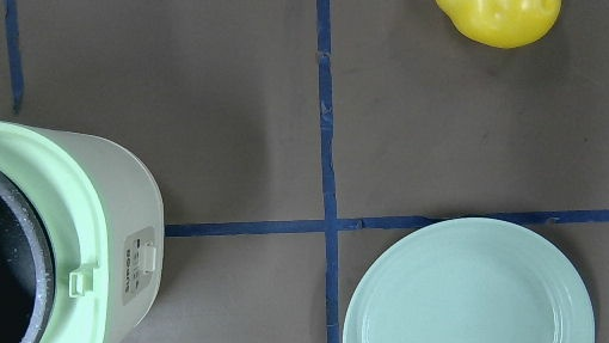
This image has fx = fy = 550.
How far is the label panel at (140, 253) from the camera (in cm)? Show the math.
Actual size ≈ 4.1 cm
Edges: (139, 292), (141, 230)
Size in pixels = √((141 - 139)² + (292 - 230)²) = 62 px
Distance from the camera = focal length · actual size / size in pixels = 550 · 4.1 / 62 = 36.4 cm
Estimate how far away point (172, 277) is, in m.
0.461
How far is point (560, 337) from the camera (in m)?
0.453
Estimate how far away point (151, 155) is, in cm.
44.4
